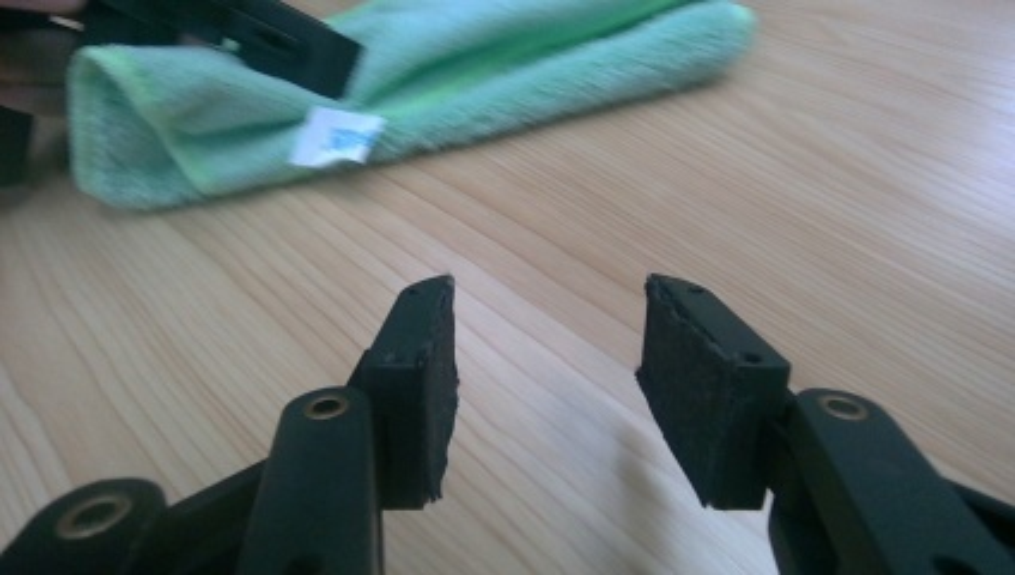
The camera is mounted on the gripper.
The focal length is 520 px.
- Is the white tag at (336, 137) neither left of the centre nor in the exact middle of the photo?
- no
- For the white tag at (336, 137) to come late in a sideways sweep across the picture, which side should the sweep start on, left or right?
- right
